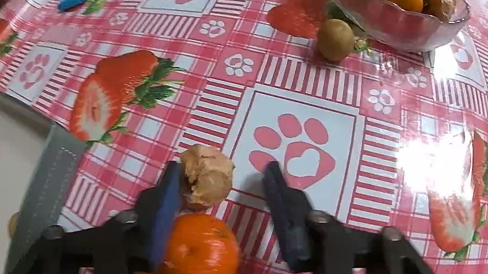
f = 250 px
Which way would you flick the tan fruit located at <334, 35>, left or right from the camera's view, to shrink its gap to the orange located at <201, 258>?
Left.
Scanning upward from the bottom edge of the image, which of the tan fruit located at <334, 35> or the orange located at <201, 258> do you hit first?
The orange.
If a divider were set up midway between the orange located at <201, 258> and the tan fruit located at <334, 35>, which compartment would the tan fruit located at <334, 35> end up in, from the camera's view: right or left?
Right.
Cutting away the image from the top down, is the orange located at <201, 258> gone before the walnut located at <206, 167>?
No.
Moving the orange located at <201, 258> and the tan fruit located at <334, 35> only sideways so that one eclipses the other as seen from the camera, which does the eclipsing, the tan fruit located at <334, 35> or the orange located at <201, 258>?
The orange.
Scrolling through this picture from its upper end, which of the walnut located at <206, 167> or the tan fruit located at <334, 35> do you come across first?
The tan fruit.
